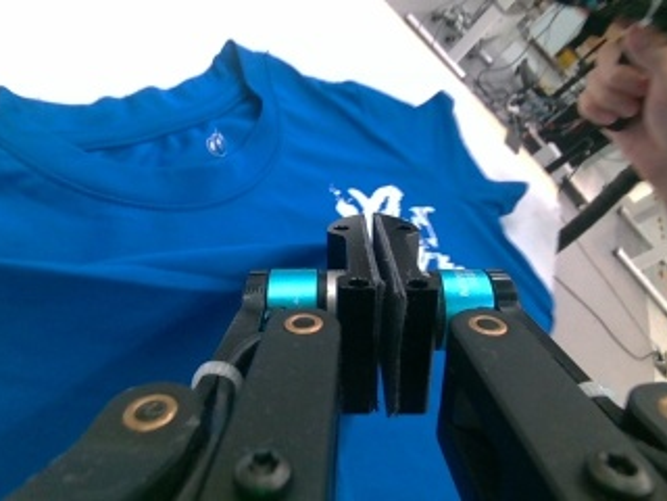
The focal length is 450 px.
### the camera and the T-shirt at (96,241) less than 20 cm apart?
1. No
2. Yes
2

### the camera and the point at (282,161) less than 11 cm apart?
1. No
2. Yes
1

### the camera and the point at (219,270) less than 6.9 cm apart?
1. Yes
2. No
2

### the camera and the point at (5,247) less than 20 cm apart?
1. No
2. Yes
2

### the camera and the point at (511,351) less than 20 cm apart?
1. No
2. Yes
2

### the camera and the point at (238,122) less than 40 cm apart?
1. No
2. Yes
2

